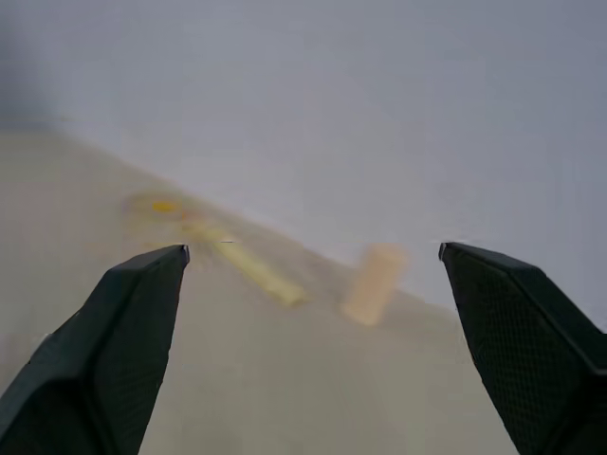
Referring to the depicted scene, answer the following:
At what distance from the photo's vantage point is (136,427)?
7.0 centimetres

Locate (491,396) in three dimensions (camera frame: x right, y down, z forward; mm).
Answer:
(40, 36, 78)

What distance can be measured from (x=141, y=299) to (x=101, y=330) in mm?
12

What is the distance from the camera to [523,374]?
2.68 inches

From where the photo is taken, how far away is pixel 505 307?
7.3 centimetres

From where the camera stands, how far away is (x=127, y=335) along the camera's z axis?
0.065 m

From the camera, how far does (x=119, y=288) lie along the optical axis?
68 mm

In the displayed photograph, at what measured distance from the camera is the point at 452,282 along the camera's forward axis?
0.099 meters

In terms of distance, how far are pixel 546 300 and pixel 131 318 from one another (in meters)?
0.074

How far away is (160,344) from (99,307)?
2.3 centimetres

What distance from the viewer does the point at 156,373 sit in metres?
0.080

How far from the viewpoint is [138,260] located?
83 millimetres

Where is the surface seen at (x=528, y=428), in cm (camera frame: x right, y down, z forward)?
(4.1, 3.7, 6.7)

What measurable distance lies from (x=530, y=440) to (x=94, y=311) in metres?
0.080

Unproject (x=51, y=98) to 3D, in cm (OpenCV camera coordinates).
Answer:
(-60.4, -31.2, 90.3)

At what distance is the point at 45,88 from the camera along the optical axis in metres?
0.903
